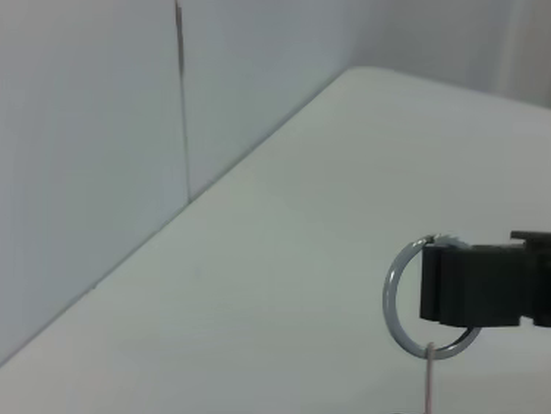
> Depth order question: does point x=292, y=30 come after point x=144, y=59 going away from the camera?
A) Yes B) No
A
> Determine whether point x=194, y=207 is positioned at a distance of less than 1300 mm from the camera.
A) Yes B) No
A
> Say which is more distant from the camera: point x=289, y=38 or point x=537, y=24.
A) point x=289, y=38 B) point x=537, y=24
B
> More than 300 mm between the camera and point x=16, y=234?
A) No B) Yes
B
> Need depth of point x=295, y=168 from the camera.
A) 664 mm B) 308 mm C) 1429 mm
A
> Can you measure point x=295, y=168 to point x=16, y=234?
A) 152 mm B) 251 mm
B
